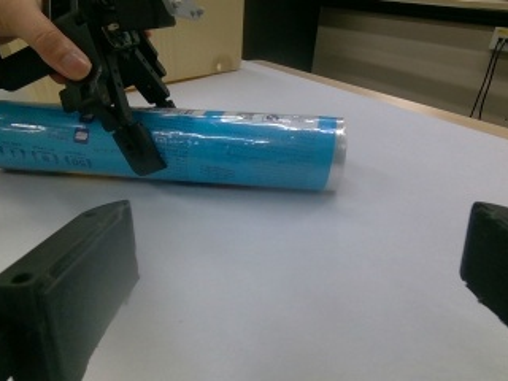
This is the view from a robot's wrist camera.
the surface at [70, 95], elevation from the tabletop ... 8.4 centimetres
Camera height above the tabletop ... 15.5 centimetres
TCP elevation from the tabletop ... 8.9 centimetres
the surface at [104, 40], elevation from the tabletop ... 11.2 centimetres
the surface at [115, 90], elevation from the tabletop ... 8.3 centimetres
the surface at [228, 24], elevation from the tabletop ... 8.1 centimetres
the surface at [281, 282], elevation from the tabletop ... 0.0 centimetres
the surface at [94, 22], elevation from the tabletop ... 12.4 centimetres
